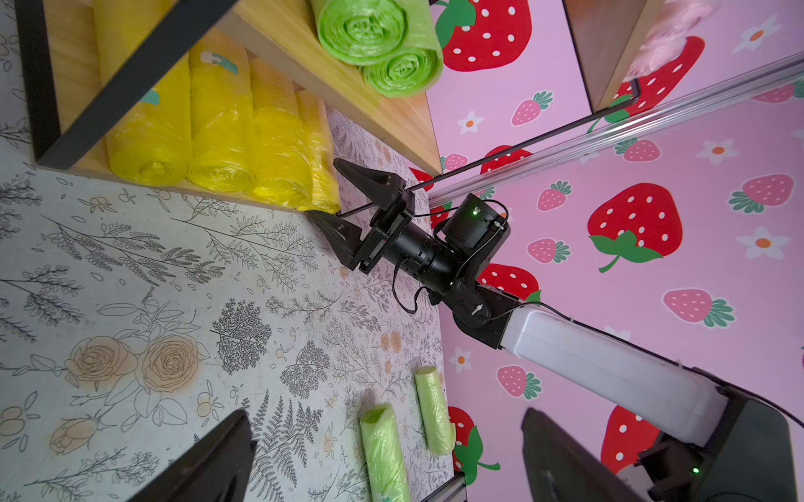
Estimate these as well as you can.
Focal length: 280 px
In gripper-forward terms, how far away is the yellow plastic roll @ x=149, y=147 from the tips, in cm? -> 13.0 cm
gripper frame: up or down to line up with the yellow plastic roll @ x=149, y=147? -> up
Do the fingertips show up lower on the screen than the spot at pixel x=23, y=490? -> no
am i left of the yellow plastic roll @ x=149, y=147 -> no
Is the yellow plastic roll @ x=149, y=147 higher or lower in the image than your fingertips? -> higher
